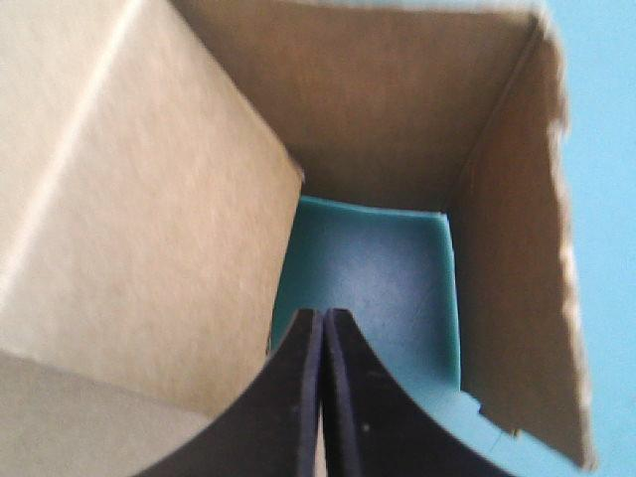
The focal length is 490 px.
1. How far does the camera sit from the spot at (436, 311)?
0.289 m
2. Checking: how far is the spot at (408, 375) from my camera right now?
0.283 m
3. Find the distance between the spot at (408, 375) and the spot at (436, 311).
0.040 m
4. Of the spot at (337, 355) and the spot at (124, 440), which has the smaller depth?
the spot at (337, 355)
